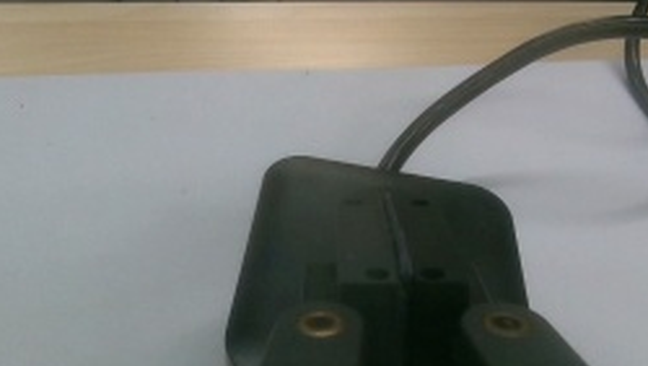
Which of these is closer to the viewer: the spot at (268,133) or the spot at (9,35)? -> the spot at (268,133)
How far is the spot at (571,310) from where the picture was taken (millimeters)? No need to be exact. -> 188 mm
How far into the scene is the spot at (273,245), counting from the camera (millimeters)? No need to be exact. -> 97 mm
What is the range offset of the spot at (84,37) behind the spot at (123,201) (millimeters)? No need to be exact. -> 100 mm
How far does the camera sit from the spot at (452,125) (millimeters)? No need to be exact. -> 250 mm
How much distance lies between the spot at (268,133) and the spot at (123,201), point to point (millimeters)? No need to be exact. -> 64 mm
